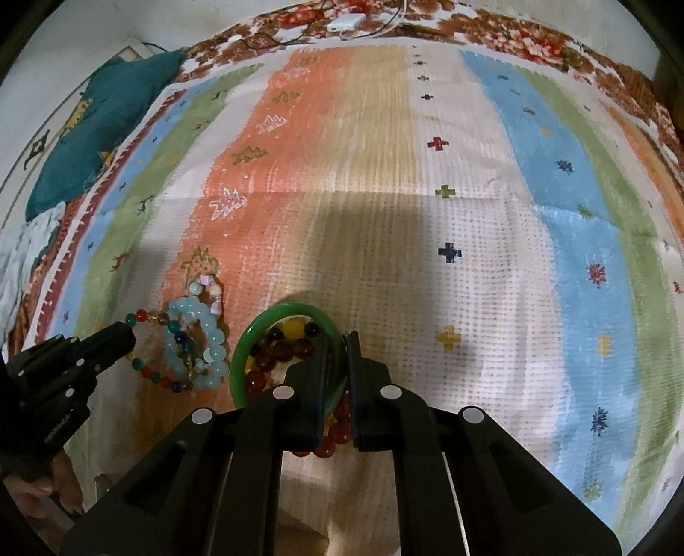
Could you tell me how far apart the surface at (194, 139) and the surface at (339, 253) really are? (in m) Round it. 0.30 metres.
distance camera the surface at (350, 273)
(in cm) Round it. 17 centimetres.
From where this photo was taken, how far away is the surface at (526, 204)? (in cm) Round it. 17 centimetres.
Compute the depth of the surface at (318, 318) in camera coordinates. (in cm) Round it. 13 centimetres.
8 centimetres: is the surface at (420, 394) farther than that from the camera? Yes.
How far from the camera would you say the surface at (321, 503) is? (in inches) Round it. 5 inches.
